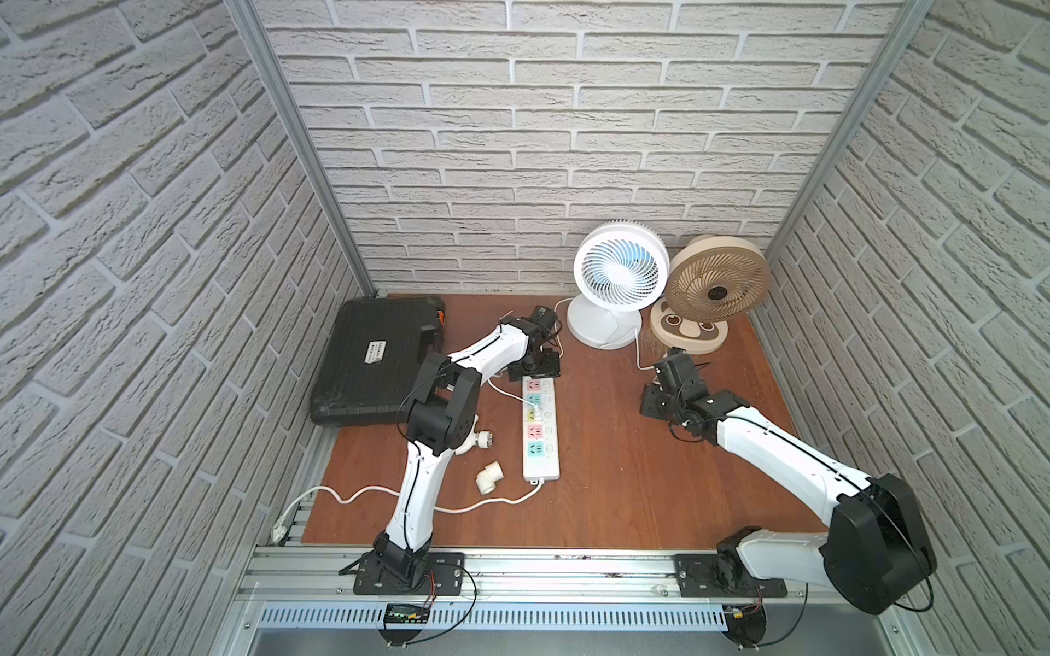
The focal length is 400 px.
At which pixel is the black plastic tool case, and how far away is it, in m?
(380, 356), 0.986 m
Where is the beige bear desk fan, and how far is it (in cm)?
(712, 282), 92.3 cm
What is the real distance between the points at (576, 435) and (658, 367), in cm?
33.1
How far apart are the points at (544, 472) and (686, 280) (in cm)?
54.6
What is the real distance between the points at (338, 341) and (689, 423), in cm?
85.6
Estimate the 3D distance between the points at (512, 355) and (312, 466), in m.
0.601
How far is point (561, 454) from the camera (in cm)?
90.8
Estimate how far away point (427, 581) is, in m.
0.742
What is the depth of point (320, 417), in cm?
89.2
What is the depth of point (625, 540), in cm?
80.1
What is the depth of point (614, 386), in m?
1.027
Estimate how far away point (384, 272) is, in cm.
121.1
